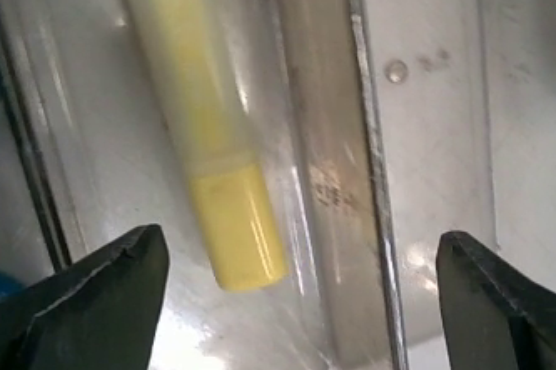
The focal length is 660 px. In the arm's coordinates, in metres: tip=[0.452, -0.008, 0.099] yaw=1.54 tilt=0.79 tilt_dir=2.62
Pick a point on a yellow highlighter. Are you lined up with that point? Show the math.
Yellow highlighter: pixel (199, 147)
Going straight down, the gripper lands at: (222, 186)
Offset right in the picture ≈ -0.005 m
Offset up in the picture ≈ 0.013 m
Picture right, in the arm's axes = (cos(yaw), sin(yaw)) = (cos(1.54), sin(1.54)) = (0.031, 1.000)
Picture up, in the arm's axes = (-sin(yaw), cos(yaw)) = (-1.000, 0.031)
Move = offset right × picture right + offset up × picture up = -0.005 × (0.031, 1.000) + 0.013 × (-1.000, 0.031) = (-0.013, -0.005) m
New position = tip + move = (0.452, -0.008) + (-0.013, -0.005) = (0.439, -0.013) m
Length of the move = √((-0.013)² + (-0.005)²) = 0.014 m
Lined up (within 0.02 m)? 0.014 < 0.02, so yes
